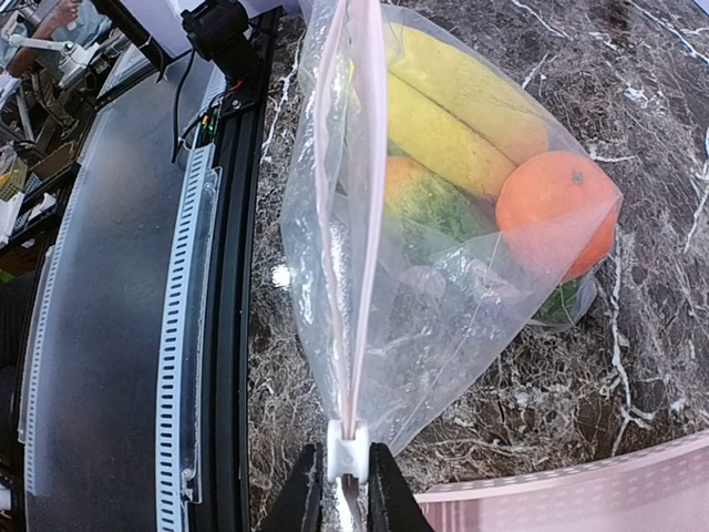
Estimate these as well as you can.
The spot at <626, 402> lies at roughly 22.4 cm from the camera.
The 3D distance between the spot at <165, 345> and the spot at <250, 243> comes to 15.6 cm.
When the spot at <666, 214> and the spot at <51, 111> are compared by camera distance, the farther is the spot at <51, 111>.
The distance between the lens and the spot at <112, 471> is 36.4 cm.
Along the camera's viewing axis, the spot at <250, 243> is 41.1 cm out.
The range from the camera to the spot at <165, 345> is 40.0 cm.
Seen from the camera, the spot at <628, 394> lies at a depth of 22.6 cm.
